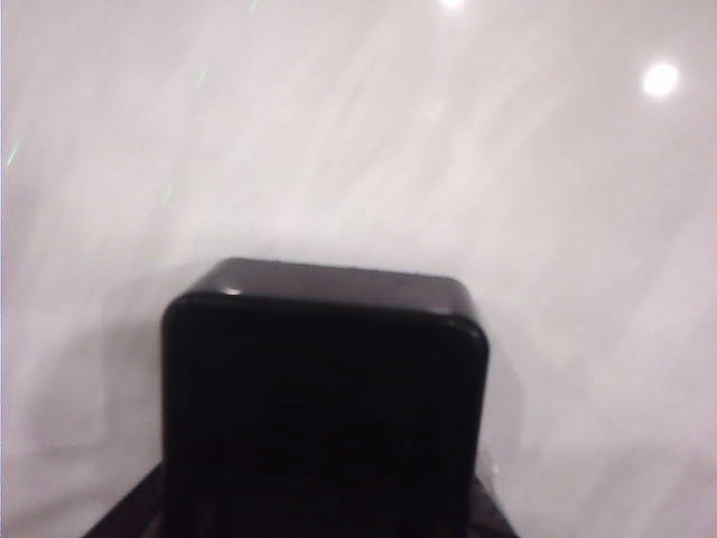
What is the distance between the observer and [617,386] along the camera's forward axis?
0.11m

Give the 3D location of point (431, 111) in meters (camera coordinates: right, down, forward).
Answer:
(0.013, -0.030, 0.099)

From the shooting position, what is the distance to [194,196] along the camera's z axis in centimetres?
10.1

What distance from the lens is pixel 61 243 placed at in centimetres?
10.3

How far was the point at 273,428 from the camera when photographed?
0.316ft

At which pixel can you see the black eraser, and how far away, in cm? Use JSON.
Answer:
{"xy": [326, 381], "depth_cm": 9.5}

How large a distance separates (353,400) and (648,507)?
0.247 feet

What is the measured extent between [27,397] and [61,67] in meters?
0.07

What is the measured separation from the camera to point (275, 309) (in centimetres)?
9.2

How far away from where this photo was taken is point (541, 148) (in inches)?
3.95

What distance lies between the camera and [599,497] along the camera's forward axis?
0.12m

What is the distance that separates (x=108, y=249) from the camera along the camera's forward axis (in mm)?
103

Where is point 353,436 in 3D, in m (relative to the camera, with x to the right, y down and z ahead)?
(-0.002, 0.032, 0.096)

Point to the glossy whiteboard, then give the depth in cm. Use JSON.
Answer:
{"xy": [337, 135], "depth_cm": 9.9}

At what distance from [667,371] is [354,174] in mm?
78

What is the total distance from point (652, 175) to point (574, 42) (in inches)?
1.20
